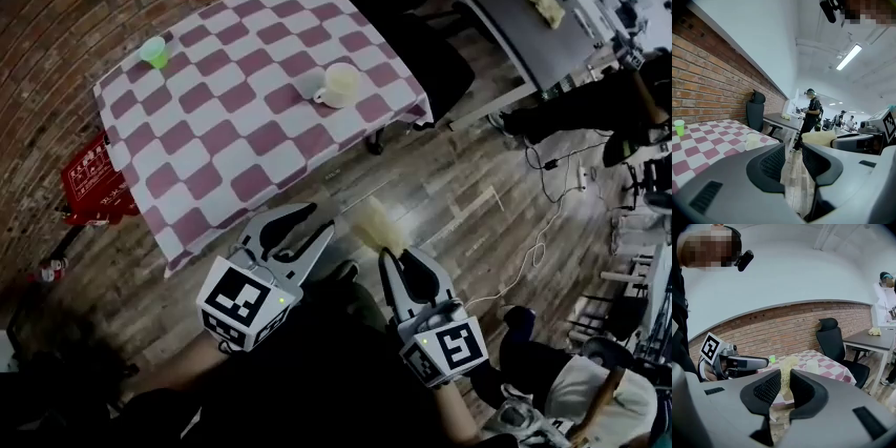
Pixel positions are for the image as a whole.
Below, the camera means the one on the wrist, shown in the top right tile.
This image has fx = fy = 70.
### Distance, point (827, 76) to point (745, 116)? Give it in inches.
They're about 141.0 in apart.

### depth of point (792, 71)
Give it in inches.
It's 80.7 in away.

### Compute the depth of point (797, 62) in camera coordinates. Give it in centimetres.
It's about 225.7 cm away.

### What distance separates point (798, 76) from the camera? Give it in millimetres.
2979 mm or so.

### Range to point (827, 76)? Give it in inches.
It's about 100.3 in away.

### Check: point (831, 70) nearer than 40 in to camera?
no

